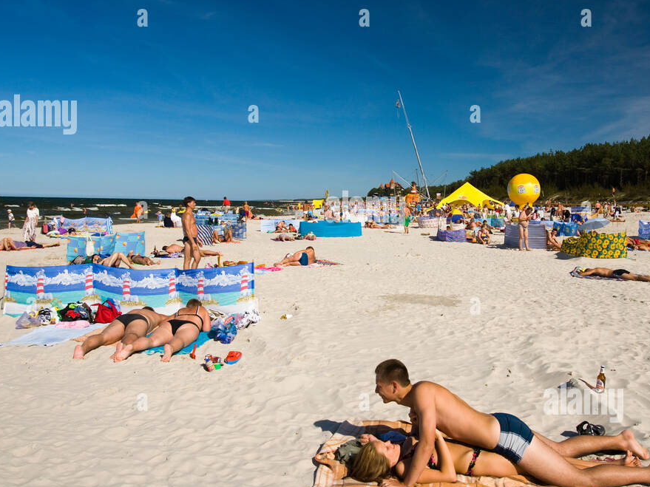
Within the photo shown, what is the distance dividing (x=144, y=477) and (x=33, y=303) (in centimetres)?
546

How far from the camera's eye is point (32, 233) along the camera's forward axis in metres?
18.5

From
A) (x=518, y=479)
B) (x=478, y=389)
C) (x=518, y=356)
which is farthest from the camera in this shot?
(x=518, y=356)

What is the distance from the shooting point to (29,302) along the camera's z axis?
7554mm

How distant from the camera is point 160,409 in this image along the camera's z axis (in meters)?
4.41

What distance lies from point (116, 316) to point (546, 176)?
69805 mm

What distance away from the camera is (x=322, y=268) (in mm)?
12501

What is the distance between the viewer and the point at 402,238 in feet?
72.3

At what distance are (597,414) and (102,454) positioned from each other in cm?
422

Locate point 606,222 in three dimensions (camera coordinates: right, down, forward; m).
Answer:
(13.45, -1.02, 19.68)

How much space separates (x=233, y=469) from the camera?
333cm

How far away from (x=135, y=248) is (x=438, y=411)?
12.9m

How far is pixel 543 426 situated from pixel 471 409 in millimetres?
1295

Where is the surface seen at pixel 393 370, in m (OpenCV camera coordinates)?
(0.47, 0.85, 2.89)

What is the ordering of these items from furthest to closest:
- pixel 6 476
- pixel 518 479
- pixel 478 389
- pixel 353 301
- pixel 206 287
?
pixel 353 301 → pixel 206 287 → pixel 478 389 → pixel 6 476 → pixel 518 479

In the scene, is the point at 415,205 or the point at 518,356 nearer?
the point at 518,356

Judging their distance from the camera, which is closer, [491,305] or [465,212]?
[491,305]

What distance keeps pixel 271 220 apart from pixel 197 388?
22936 millimetres

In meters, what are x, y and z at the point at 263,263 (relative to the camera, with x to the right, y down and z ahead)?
(-1.79, 0.61, 13.38)

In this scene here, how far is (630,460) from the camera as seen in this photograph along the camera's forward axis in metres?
2.87

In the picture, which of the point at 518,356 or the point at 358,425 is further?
the point at 518,356

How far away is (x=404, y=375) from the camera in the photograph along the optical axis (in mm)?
2897

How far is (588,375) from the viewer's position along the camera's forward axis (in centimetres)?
457
